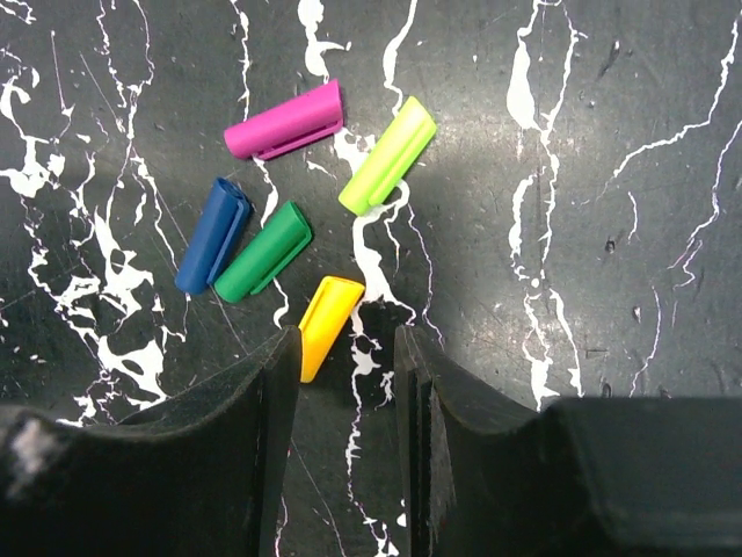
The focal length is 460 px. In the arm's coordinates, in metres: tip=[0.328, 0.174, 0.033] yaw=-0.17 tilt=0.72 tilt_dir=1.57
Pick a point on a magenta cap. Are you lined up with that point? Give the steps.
Magenta cap: pixel (310, 116)
Going straight down, the gripper lands at: (356, 319)
Error right in the picture ≈ -0.014 m
Error up in the picture ≈ 0.070 m
Picture right, in the arm's axes = (cos(yaw), sin(yaw)) = (cos(-0.17), sin(-0.17)) = (0.986, -0.169)
Picture up, in the arm's axes = (-sin(yaw), cos(yaw)) = (0.169, 0.986)
Move = error right * picture right + error up * picture up = -0.014 * (0.986, -0.169) + 0.070 * (0.169, 0.986) = (-0.002, 0.071) m
Target = tip + move = (0.328, 0.174) + (-0.002, 0.071) = (0.326, 0.245) m
Distance to move = sqrt((-0.002)^2 + 0.071^2) = 0.071 m
Lined up (within 0.02 m)? 0.071 >= 0.02, so no
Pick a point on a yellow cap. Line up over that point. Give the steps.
Yellow cap: pixel (339, 295)
Going straight down, the gripper lands at: (356, 319)
Error right in the picture ≈ -0.005 m
Error up in the picture ≈ 0.010 m
Picture right, in the arm's axes = (cos(yaw), sin(yaw)) = (cos(-0.17), sin(-0.17)) = (0.986, -0.169)
Picture up, in the arm's axes = (-sin(yaw), cos(yaw)) = (0.169, 0.986)
Move = error right * picture right + error up * picture up = -0.005 * (0.986, -0.169) + 0.010 * (0.169, 0.986) = (-0.003, 0.011) m
Target = tip + move = (0.328, 0.174) + (-0.003, 0.011) = (0.325, 0.185) m
Distance to move = sqrt((-0.003)^2 + 0.011^2) = 0.011 m
Lined up already (within 0.02 m)? 0.011 < 0.02, so yes
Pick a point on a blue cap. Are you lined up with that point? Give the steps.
Blue cap: pixel (227, 209)
Going straight down, the gripper lands at: (356, 319)
Error right in the picture ≈ -0.042 m
Error up in the picture ≈ 0.040 m
Picture right, in the arm's axes = (cos(yaw), sin(yaw)) = (cos(-0.17), sin(-0.17)) = (0.986, -0.169)
Picture up, in the arm's axes = (-sin(yaw), cos(yaw)) = (0.169, 0.986)
Move = error right * picture right + error up * picture up = -0.042 * (0.986, -0.169) + 0.040 * (0.169, 0.986) = (-0.035, 0.047) m
Target = tip + move = (0.328, 0.174) + (-0.035, 0.047) = (0.293, 0.221) m
Distance to move = sqrt((-0.035)^2 + 0.047^2) = 0.059 m
Lined up (within 0.02 m)? 0.059 >= 0.02, so no
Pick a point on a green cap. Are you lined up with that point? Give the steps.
Green cap: pixel (284, 237)
Going straight down, the gripper lands at: (356, 319)
Error right in the picture ≈ -0.023 m
Error up in the picture ≈ 0.030 m
Picture right, in the arm's axes = (cos(yaw), sin(yaw)) = (cos(-0.17), sin(-0.17)) = (0.986, -0.169)
Picture up, in the arm's axes = (-sin(yaw), cos(yaw)) = (0.169, 0.986)
Move = error right * picture right + error up * picture up = -0.023 * (0.986, -0.169) + 0.030 * (0.169, 0.986) = (-0.018, 0.033) m
Target = tip + move = (0.328, 0.174) + (-0.018, 0.033) = (0.310, 0.207) m
Distance to move = sqrt((-0.018)^2 + 0.033^2) = 0.038 m
Lined up (within 0.02 m)? 0.038 >= 0.02, so no
